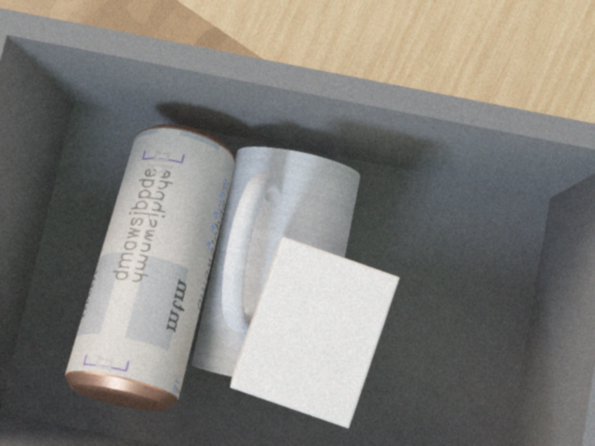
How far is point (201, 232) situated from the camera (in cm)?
42.2

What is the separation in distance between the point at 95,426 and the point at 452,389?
7.76 inches

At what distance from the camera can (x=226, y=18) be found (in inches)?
20.27

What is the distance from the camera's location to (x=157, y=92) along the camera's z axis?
0.437 meters

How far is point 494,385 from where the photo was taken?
0.483m

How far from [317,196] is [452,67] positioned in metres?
0.136

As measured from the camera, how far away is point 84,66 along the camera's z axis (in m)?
0.415

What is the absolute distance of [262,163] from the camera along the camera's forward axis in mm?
436

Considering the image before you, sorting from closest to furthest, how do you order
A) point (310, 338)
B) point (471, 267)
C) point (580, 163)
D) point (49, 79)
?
point (310, 338)
point (580, 163)
point (49, 79)
point (471, 267)

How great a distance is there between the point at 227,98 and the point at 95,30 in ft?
0.230

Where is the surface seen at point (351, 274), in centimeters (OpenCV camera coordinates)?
(2.2, 2.1, 35.7)

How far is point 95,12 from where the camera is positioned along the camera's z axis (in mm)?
514

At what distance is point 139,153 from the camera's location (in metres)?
0.433

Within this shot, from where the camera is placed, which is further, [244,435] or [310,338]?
[244,435]

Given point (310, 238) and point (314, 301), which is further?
point (310, 238)

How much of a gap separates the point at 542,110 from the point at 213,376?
0.242 m

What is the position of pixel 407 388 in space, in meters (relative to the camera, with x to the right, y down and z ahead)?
(0.061, 0.091, 0.483)

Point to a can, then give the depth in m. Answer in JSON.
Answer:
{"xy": [152, 270], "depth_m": 0.403}
